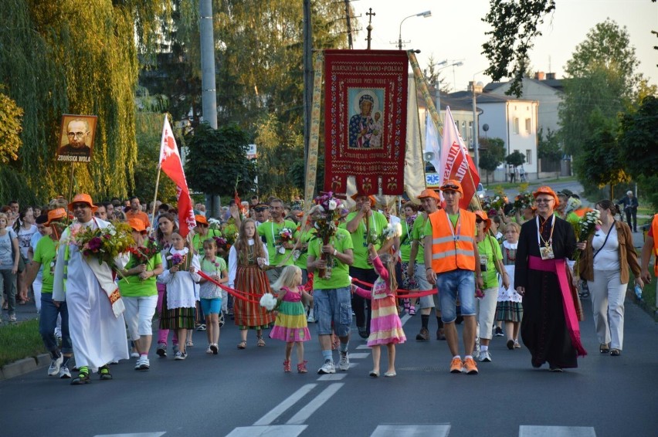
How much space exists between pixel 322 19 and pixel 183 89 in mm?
9557

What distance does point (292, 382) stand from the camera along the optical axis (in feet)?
38.2

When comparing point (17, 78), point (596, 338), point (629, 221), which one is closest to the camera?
point (596, 338)

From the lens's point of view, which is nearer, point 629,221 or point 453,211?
point 453,211

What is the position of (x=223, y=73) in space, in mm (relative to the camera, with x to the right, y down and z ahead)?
(-5173, -7106, 56750)

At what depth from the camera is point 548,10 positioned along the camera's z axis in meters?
24.7

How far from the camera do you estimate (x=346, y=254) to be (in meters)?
12.7

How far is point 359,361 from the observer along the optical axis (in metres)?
13.4

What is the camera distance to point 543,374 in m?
11.9

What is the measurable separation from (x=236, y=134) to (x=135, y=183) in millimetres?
11415

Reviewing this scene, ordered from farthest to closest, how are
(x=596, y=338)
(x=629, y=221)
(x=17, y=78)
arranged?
1. (x=629, y=221)
2. (x=17, y=78)
3. (x=596, y=338)

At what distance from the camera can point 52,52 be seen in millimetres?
24922

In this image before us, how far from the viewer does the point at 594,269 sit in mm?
14039

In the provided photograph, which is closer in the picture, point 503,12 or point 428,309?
point 428,309

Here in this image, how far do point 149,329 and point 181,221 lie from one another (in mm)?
3830

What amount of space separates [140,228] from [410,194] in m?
6.43

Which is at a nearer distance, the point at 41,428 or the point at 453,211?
the point at 41,428

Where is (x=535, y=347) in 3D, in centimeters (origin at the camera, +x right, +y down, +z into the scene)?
(218, 137, 1223)

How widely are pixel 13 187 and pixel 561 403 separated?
57.4 ft

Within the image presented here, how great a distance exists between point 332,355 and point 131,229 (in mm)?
2764

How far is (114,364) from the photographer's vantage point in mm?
14312

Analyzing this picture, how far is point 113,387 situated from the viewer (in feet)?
39.5

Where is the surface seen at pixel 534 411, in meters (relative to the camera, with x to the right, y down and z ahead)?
(1.68, 1.58, 9.42)
